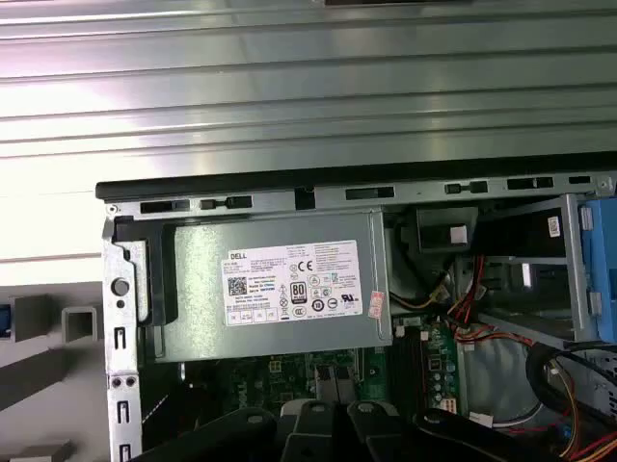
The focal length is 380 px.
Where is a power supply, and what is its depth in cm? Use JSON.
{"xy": [279, 280], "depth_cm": 21.6}
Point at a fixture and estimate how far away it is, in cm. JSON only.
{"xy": [40, 372], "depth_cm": 32.6}
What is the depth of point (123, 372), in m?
0.196
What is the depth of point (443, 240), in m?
0.223
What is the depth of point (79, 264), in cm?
36.9
